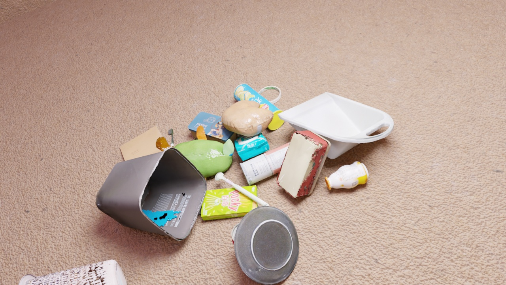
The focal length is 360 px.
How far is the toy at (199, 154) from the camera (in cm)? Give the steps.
Opposite edges: (163, 136), (221, 172)
True size ≈ 20.8 cm
Size in the image = sqrt((221 - 163)^2 + (172 - 136)^2) = 68 px
Depth = focal length * true size / size in the image = 360 * 20.8 / 68 = 110.1 cm
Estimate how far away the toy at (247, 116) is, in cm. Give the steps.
Opposite edges: (221, 117), (273, 117)
True size ≈ 16.0 cm
Size in the image = 273 - 221 = 52 px
Depth = focal length * true size / size in the image = 360 * 16.0 / 52 = 110.8 cm
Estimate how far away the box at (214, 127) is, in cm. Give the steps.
Opposite edges: (188, 126), (236, 134)
True size ≈ 16.1 cm
Size in the image = sqrt((236 - 188)^2 + (134 - 126)^2) = 49 px
Depth = focal length * true size / size in the image = 360 * 16.1 / 49 = 118.3 cm
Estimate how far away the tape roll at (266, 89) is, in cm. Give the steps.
Opposite edges: (263, 87), (279, 99)
True size ≈ 7.1 cm
Size in the image = sqrt((279 - 263)^2 + (99 - 87)^2) = 20 px
Depth = focal length * true size / size in the image = 360 * 7.1 / 20 = 127.8 cm
